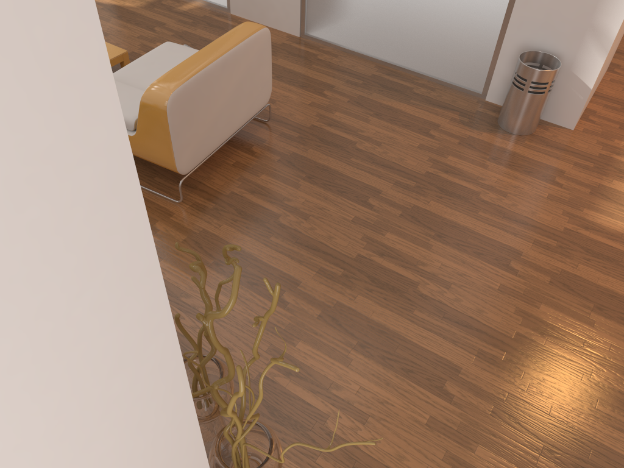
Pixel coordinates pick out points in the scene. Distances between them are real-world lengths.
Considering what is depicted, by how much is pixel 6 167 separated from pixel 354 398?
187 centimetres

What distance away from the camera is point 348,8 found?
3.91 meters

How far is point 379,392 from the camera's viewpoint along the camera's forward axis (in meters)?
2.15

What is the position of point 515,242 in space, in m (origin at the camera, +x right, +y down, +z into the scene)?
(1.04, 0.04, 2.76)

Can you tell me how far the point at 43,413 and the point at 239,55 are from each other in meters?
2.47

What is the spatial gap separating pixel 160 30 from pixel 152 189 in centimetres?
194

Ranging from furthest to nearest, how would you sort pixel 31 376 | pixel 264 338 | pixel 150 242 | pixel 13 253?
1. pixel 264 338
2. pixel 150 242
3. pixel 31 376
4. pixel 13 253

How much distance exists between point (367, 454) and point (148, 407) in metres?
1.36

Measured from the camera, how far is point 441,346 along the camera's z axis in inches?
90.8

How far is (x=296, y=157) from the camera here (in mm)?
3192

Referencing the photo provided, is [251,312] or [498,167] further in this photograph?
[498,167]

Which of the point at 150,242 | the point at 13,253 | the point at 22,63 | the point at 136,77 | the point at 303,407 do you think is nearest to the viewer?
the point at 22,63

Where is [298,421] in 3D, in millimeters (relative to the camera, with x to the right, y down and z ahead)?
(-52, 710, 2048)

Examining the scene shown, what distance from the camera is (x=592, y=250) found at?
274 centimetres

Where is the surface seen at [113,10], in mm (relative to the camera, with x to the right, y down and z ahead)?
(-1654, -1868, 4507)

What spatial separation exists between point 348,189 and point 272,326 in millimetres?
1000

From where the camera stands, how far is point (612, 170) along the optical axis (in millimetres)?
3220

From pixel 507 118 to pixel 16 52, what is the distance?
3.39 m

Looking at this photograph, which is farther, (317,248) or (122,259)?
(317,248)

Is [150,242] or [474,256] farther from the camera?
[474,256]

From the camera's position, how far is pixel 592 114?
3.65 m

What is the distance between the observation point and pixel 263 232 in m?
2.74

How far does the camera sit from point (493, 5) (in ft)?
11.0
